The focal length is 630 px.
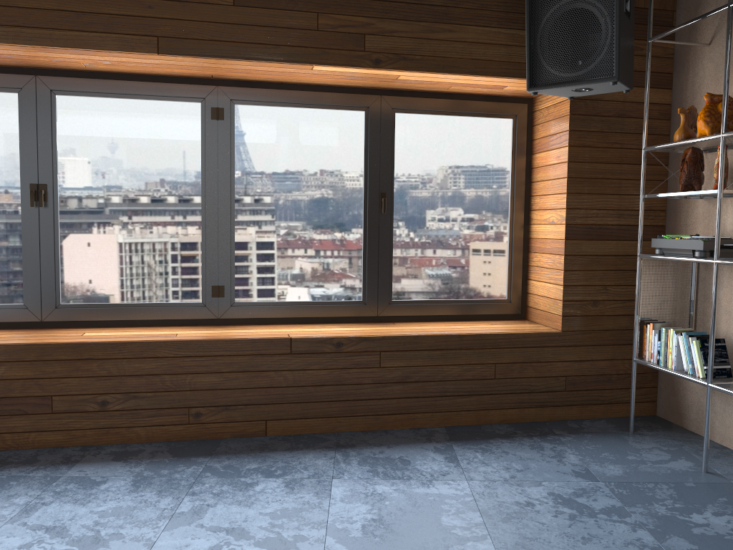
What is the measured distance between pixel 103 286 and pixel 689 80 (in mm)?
3521

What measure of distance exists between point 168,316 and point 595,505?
2450 mm

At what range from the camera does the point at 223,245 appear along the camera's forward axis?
371cm

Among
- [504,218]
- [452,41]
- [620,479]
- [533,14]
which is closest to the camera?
[620,479]

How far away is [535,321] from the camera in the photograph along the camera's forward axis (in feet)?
13.2

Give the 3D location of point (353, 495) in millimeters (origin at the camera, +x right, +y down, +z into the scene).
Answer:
(-55, 930, 2657)

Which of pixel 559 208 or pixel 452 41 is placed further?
pixel 559 208

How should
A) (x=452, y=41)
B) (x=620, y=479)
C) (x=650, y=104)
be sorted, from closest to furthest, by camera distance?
(x=620, y=479), (x=452, y=41), (x=650, y=104)

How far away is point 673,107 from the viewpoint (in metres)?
3.72

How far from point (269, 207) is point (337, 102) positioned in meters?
0.75

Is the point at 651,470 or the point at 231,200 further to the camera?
the point at 231,200

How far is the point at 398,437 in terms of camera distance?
3.41m

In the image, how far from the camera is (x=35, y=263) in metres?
3.51

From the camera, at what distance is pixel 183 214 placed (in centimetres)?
367

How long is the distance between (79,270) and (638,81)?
3381 mm

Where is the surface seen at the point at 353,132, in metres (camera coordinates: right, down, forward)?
(-0.08, -0.85, 3.84)

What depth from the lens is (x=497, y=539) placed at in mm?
2303

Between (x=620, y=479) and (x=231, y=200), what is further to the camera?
(x=231, y=200)

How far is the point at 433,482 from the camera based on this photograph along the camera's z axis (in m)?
2.81

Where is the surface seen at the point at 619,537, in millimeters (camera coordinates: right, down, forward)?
(930, 969, 2332)

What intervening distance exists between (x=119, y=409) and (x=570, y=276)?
258 centimetres

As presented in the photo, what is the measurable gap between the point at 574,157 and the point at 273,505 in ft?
8.15

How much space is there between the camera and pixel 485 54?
11.4 feet
